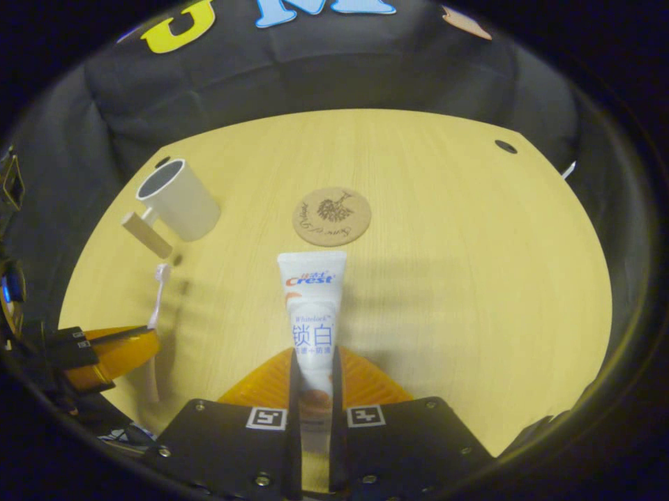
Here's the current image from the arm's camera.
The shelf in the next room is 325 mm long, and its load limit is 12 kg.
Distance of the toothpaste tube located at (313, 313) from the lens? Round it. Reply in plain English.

Looks like 5 inches.

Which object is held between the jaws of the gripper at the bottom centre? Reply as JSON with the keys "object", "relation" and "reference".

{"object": "toothpaste tube", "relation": "between", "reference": "gripper jaws"}

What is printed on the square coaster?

The coaster is round, not square, and it has a dark tree design with lettering on it.

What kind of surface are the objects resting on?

They are on a light wood-coloured tabletop.

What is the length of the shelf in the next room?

325 mm

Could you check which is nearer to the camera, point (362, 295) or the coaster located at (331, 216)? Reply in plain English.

Looks like point (362, 295).

